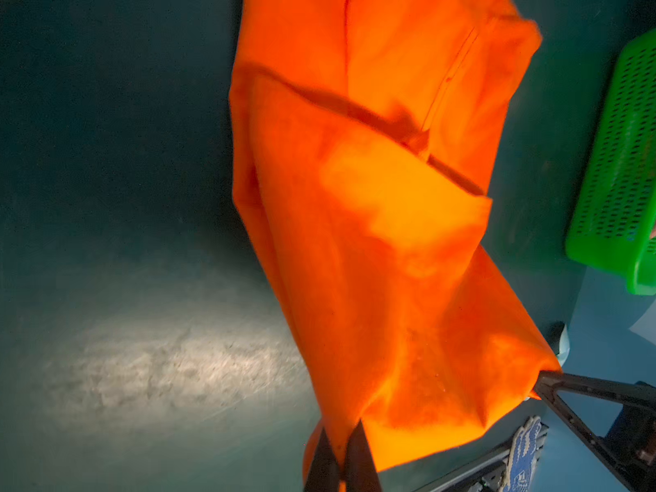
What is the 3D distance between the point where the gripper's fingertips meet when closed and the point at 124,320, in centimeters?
12.9

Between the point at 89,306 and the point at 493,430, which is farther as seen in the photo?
the point at 493,430

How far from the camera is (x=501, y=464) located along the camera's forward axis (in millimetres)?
450

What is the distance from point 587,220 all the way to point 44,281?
1.967ft

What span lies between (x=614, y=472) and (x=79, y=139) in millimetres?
367

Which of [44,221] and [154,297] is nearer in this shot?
[44,221]

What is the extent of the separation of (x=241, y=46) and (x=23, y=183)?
117mm

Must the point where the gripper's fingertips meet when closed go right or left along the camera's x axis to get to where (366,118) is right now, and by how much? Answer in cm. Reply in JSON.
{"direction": "right", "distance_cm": 2.4}

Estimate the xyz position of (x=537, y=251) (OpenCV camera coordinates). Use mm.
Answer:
(318, 9, 401)

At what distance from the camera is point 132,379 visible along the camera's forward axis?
0.515 ft

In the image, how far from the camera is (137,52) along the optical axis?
13.8cm

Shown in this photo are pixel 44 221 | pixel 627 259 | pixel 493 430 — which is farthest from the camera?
pixel 493 430

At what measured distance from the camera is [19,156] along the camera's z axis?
12.4cm

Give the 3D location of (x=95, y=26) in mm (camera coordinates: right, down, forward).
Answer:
(-101, -89, 130)

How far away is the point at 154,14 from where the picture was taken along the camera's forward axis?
0.139 m

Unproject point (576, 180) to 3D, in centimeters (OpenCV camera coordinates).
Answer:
(39.5, -9.7, 42.4)

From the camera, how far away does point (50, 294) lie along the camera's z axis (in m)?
0.134

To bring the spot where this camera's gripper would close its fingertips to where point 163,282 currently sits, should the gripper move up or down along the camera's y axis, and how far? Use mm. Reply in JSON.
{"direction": "up", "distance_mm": 37}

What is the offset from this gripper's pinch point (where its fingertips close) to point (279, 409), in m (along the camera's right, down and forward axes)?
(-0.041, 0.064, 0.120)

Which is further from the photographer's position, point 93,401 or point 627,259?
point 627,259

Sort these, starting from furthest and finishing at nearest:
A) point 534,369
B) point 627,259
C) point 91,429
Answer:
point 627,259, point 534,369, point 91,429

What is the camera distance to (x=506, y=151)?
1.023 feet

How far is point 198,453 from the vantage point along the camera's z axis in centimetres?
18.3

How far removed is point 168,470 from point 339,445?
17.0 cm

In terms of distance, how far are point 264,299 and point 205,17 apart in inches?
5.93

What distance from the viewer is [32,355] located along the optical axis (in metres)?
0.134

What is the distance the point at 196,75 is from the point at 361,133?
9.3cm
